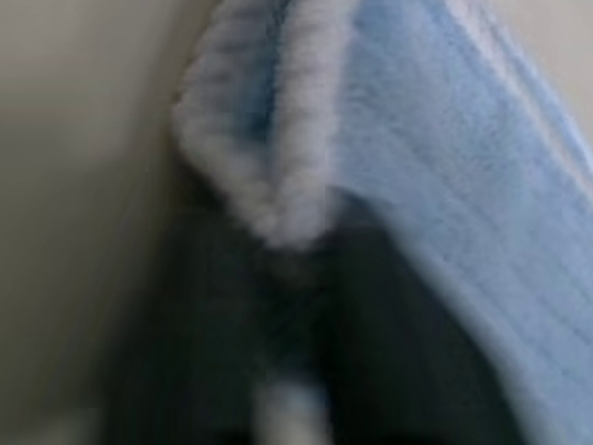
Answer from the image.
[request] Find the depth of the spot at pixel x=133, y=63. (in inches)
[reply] 3.5 inches
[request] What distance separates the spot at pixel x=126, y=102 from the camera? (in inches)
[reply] 3.5 inches
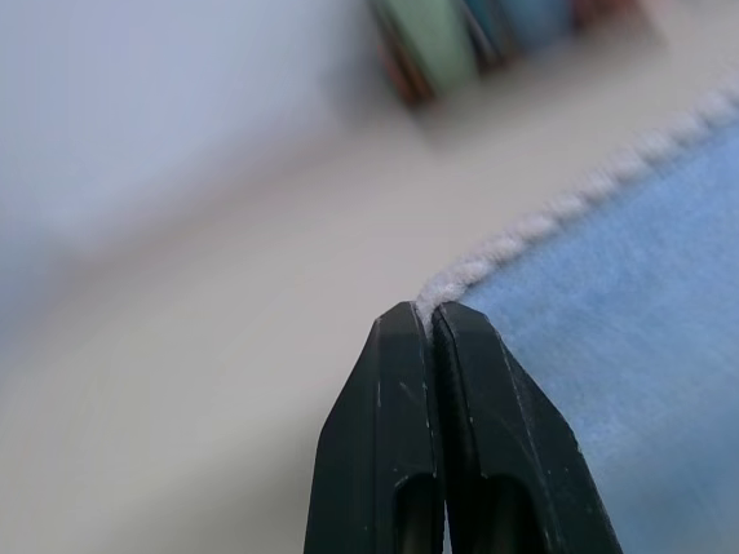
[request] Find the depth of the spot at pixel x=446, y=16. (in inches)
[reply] 15.4 inches
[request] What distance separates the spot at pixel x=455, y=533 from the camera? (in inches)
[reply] 2.6 inches
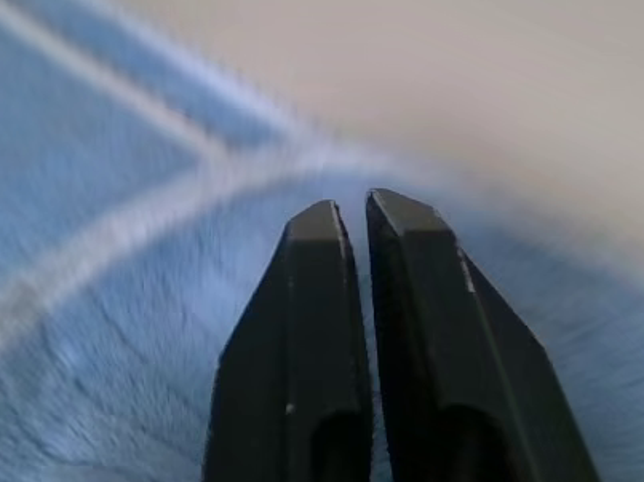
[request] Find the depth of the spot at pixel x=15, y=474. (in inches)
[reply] 3.7 inches
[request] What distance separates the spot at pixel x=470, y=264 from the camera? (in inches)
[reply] 3.0 inches
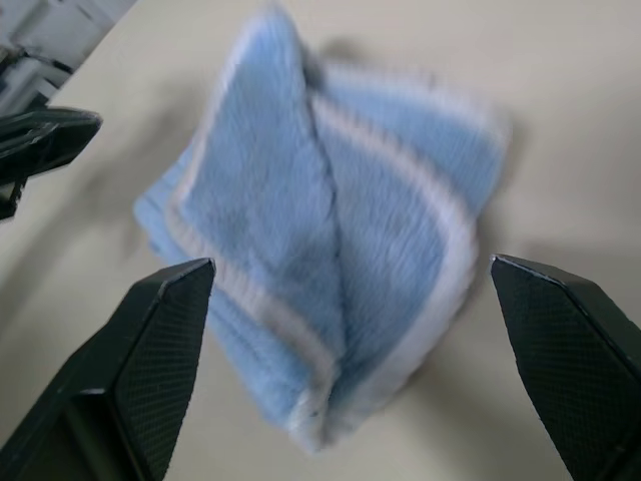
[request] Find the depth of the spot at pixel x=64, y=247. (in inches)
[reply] 12.0 inches
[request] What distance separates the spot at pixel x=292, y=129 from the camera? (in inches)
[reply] 5.9 inches
